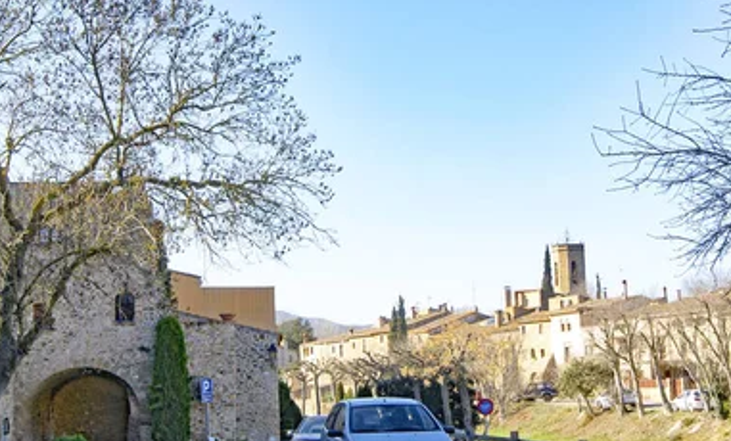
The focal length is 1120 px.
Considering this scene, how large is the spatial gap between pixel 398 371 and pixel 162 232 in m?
41.1

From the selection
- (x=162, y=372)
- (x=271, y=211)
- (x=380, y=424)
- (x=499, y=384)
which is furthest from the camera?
(x=499, y=384)

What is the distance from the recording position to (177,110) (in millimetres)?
20100

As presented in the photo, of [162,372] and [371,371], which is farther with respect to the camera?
[371,371]

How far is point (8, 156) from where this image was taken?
20316 mm

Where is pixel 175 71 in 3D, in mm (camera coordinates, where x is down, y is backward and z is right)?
(-2649, -19966, -3385)

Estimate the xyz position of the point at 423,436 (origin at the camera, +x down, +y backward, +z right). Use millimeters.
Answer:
(3152, -16475, 839)

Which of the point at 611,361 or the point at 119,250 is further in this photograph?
the point at 611,361

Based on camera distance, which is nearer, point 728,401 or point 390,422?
point 390,422

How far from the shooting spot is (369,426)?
17.1 m

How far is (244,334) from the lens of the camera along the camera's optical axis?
41.3 meters

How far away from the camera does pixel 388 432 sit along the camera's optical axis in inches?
658

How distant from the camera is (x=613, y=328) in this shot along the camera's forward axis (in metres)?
54.0

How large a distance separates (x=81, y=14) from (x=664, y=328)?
125 feet

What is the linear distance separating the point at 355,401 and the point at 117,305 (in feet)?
70.4

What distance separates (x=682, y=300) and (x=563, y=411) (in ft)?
34.7

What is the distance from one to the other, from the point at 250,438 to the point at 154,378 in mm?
7745

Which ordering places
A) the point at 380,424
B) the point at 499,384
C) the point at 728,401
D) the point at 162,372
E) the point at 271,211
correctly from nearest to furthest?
the point at 380,424 < the point at 271,211 < the point at 162,372 < the point at 728,401 < the point at 499,384

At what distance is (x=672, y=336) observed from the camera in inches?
1938

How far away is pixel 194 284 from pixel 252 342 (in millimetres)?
13438

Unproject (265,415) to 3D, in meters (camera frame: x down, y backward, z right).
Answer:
(7.42, -42.92, -3.81)

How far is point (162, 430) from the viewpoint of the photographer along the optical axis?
35.4 meters

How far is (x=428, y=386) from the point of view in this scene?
201 ft
